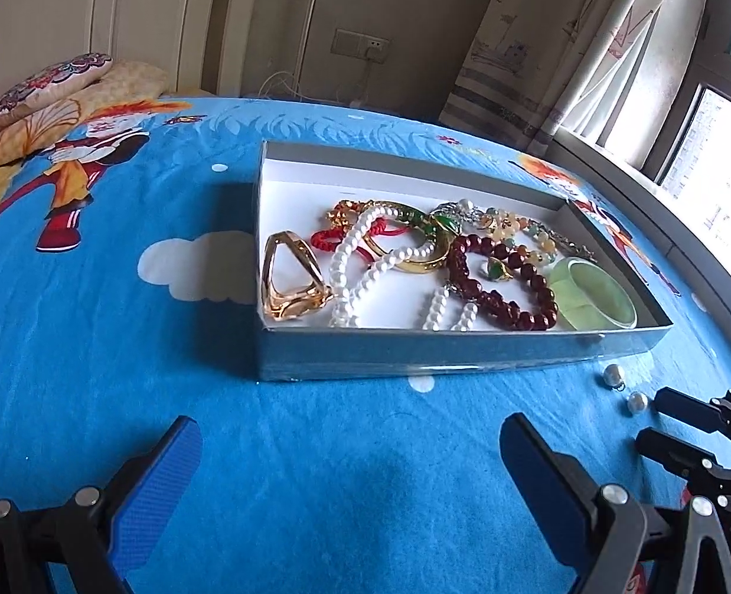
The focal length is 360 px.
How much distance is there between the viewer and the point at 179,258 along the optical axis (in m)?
0.17

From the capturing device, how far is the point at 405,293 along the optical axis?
0.629ft

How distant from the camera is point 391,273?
0.658 feet

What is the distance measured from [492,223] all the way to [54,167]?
0.37 m

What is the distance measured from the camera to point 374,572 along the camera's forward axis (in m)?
0.09

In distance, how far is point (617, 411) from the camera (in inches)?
6.79

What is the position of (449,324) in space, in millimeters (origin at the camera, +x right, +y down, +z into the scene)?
(43, 14, 184)

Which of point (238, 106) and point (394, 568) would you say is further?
point (238, 106)

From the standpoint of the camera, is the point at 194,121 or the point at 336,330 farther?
the point at 194,121

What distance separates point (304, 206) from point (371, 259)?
64mm

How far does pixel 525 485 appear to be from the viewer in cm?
8.9

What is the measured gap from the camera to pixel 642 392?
7.50 inches

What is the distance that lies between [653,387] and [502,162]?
360 mm

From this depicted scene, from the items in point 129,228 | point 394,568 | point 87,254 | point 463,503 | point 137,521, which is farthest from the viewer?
point 129,228

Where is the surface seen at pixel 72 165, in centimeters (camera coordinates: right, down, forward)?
(-24.7, -11.8, 22.2)

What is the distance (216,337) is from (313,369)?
0.151 ft

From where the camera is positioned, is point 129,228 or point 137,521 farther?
point 129,228

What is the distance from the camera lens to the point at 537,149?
0.70 meters

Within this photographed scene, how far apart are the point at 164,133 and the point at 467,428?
0.36m

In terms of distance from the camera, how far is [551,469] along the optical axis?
0.249ft

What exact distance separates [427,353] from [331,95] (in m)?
1.13

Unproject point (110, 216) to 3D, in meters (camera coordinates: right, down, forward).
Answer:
(-0.160, -0.053, 0.186)

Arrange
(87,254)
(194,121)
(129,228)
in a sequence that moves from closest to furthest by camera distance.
(87,254) → (129,228) → (194,121)
